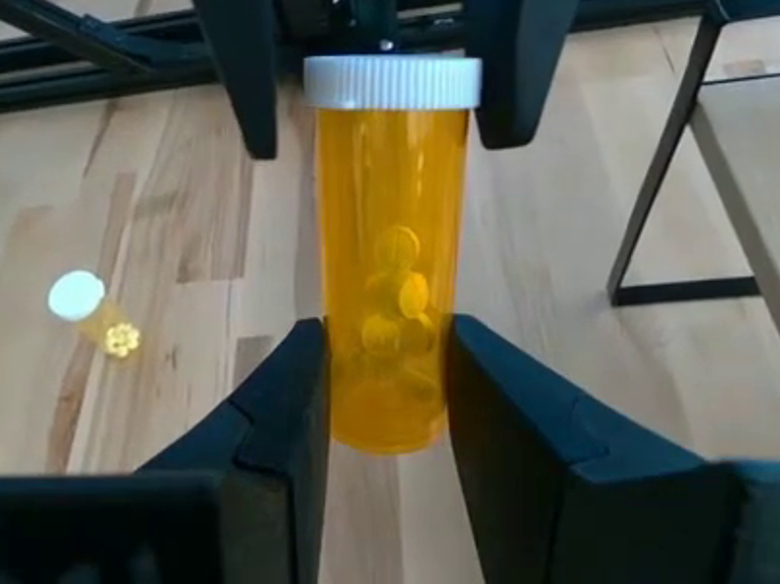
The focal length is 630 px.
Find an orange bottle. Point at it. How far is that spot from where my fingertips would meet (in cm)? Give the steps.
Where the fingertips would meet: pixel (390, 343), depth ≈ 10.9 cm
Orange bottle: pixel (388, 256), depth ≈ 9.3 cm
Forward = object depth - fingertip depth = 9.3 - 10.9 = -1.6 cm
Right of the fingertips ≈ -0.2 cm
Down from the fingertips ≈ -1.6 cm
Distance = sqrt(forward^2 + right^2 + down^2) = sqrt((-1.6)^2 + (-0.2)^2 + (-1.6)^2) = 2.3 cm
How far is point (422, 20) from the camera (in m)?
0.46
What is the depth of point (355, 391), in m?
0.10
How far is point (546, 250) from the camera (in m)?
0.35
